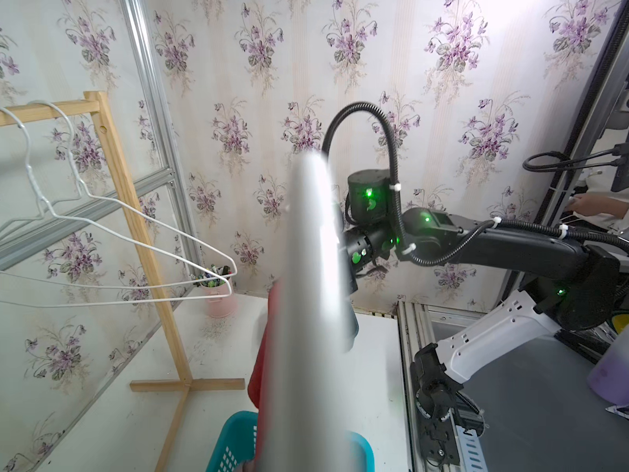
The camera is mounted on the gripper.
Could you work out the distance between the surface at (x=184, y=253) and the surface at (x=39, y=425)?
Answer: 51.7 cm
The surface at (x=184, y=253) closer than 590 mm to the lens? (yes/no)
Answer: no
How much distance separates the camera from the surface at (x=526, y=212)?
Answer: 68.9 cm
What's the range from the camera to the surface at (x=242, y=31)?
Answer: 63.2 cm
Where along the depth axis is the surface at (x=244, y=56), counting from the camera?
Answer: 65.5 cm
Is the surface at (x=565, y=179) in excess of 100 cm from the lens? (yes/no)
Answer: no
